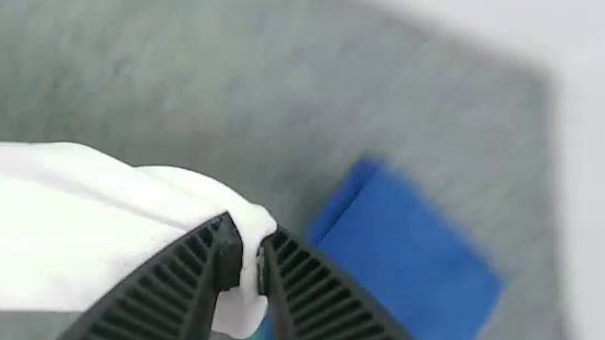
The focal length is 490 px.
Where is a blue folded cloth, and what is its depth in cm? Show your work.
Location: (403, 251)
Opposite edges: (335, 191), (481, 327)
Size in the image = √((481 - 335)² + (327 - 191)²) = 200 px
Actual size ≈ 14.5 cm
Distance from the camera = focal length × actual size / size in the image = 490 × 14.5 / 200 = 35.5 cm
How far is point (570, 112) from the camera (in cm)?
58.1
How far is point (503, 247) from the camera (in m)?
0.493
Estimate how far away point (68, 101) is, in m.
0.364
